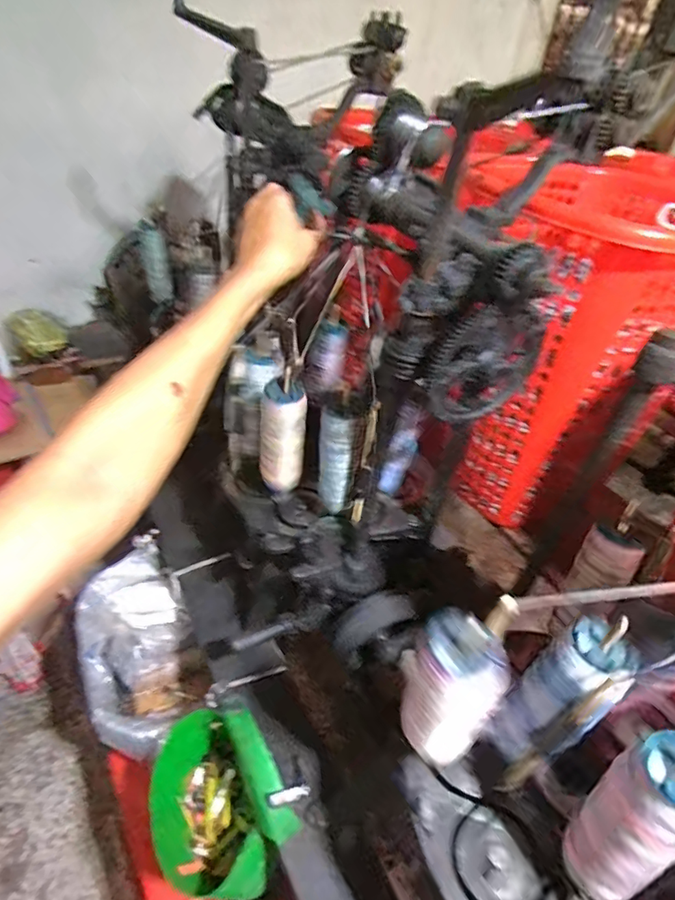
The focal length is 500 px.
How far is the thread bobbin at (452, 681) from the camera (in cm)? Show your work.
Edge pixels: (456, 608), (439, 768)
Actual span ≈ 12.8 cm
Span in the image = √((456 − 439)² + (768 − 608)²) = 161 px
Distance from the camera = focal length × actual span ÷ span in the image = 500 × 12.8 ÷ 161 = 39.8 cm
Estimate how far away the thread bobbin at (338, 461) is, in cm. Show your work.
Edge pixels: (343, 394), (335, 515)
Actual span ≈ 15.0 cm
Span in the image = √((343 − 335)² + (515 − 394)²) = 121 px
Distance from the camera = focal length × actual span ÷ span in the image = 500 × 15.0 ÷ 121 = 62.0 cm
